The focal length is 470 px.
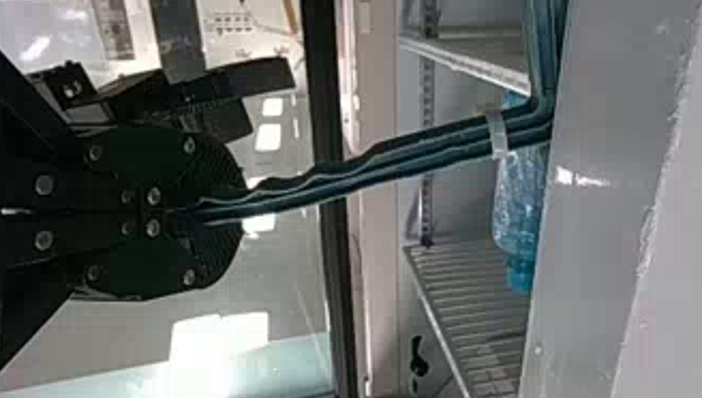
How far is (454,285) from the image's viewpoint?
610 millimetres

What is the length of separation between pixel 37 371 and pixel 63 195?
0.77 metres

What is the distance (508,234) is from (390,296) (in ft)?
1.10

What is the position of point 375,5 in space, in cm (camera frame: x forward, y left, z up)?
(55.0, -3.0, 22.8)

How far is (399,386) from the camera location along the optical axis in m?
0.77

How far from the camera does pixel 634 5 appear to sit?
3.65 inches

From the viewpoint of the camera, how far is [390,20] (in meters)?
0.56

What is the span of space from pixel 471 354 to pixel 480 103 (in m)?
0.33

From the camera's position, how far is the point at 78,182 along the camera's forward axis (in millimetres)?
118

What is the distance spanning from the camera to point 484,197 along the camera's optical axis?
66.9 cm

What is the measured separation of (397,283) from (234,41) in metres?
0.40

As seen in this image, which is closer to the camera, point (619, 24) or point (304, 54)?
point (619, 24)

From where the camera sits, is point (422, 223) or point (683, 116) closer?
point (683, 116)

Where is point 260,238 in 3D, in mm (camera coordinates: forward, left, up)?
(700, 132, -59)

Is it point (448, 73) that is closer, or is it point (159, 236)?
point (159, 236)

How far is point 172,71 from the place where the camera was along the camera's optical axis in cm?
60.9

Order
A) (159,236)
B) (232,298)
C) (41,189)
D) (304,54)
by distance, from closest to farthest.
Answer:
(41,189) < (159,236) < (304,54) < (232,298)

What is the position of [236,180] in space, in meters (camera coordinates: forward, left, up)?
(0.152, 0.036, 0.006)

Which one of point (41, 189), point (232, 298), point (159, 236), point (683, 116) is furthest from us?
point (232, 298)

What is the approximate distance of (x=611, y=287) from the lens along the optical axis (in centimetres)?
10.9

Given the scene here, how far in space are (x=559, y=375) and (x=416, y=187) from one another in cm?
51.7

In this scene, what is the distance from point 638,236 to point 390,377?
28.46 inches

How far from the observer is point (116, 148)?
13.0 cm
